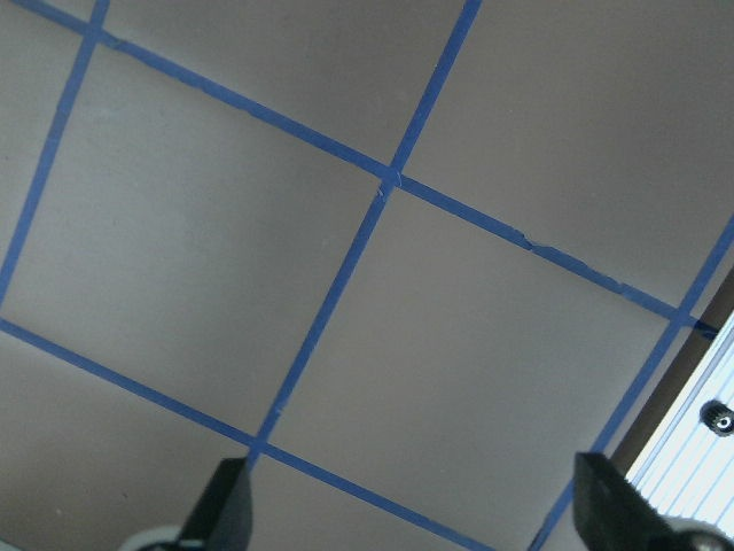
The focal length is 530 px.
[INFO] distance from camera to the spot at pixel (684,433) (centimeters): 41
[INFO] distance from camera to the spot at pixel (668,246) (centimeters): 39
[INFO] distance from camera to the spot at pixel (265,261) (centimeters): 40
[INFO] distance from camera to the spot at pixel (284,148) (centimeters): 39
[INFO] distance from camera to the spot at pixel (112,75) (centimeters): 39
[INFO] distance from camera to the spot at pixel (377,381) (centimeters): 42
